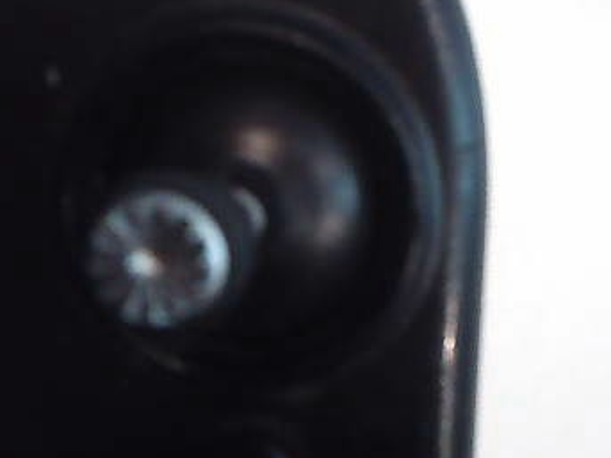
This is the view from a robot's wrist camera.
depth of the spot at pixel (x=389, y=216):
6.7 cm
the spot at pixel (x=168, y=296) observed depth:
6.4 cm
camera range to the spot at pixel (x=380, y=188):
6.7 cm
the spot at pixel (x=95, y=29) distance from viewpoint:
6.8 cm
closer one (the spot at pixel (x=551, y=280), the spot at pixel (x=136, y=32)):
the spot at pixel (x=136, y=32)
